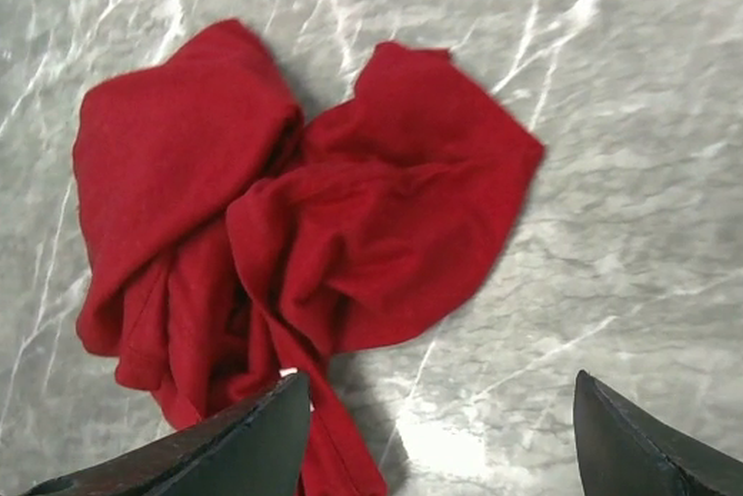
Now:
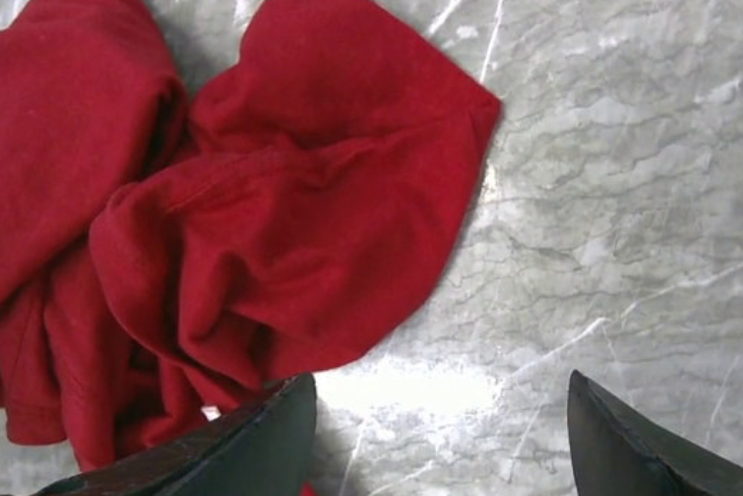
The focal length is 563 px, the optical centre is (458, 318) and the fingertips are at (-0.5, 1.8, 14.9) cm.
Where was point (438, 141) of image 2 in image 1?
[495, 171]
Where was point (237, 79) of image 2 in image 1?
[351, 111]
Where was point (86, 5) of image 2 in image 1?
[232, 49]
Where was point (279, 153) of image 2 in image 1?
[382, 165]
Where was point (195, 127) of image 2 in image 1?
[307, 145]
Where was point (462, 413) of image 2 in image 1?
[494, 390]
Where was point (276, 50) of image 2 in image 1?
[381, 93]
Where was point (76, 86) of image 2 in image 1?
[221, 106]
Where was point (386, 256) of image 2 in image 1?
[449, 254]
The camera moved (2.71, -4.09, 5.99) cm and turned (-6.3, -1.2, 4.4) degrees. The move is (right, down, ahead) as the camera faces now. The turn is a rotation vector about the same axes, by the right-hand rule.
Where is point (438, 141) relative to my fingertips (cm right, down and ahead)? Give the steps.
Match in image 1: (495, 171)
Lens distortion: small
Without the rotation = (495, 171) rotated by (6.3, 1.2, -4.4) degrees = (494, 99)
Shift in x = 494 − 438 = 56 px
Pixels from centre = 494 − 458 = 36 px
Depth = (focal length × move right − pixels from centre × move ahead) / shift = (563 × 2.71 − 36 × 5.99) / 56 = (1525.73 − 215.64) / 56 = 1310.09 / 56 = 23.4 cm
Right of the camera = (x − centre x) × depth / focal length = (438 − 458) × 23.4 / 563 = -0.8 cm
Down from the camera = (y − centre y) × depth / focal length = (141 − 318) × 23.4 / 563 = -7.4 cm
Offset = (right, down, depth) − fingertips = (-0.8, -7.4, 23.4) − (-0.5, 1.8, 14.9) = (-0.3, -9.2, 8.5) cm
Between the fingers? no
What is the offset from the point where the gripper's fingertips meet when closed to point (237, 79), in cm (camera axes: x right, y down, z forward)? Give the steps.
Match in image 1: (351, 111)
Lens distortion: small
Without the rotation = (351, 111) rotated by (6.3, 1.2, -4.4) degrees = (340, 48)
Shift in x = 340 − 237 = 103 px
Pixels from centre = 340 − 458 = -118 px
Depth = (focal length × move right − pixels from centre × move ahead) / shift = (563 × 2.71 − (-118) × 5.99) / 103 = (1525.73 − (-706.82)) / 103 = 2232.55 / 103 = 21.7 cm
Right of the camera = (x − centre x) × depth / focal length = (237 − 458) × 21.7 / 563 = -8.5 cm
Down from the camera = (y − centre y) × depth / focal length = (79 − 318) × 21.7 / 563 = -9.2 cm
Offset = (right, down, depth) − fingertips = (-8.5, -9.2, 21.7) − (-0.5, 1.8, 14.9) = (-8.0, -11.0, 6.8) cm
Between the fingers? no
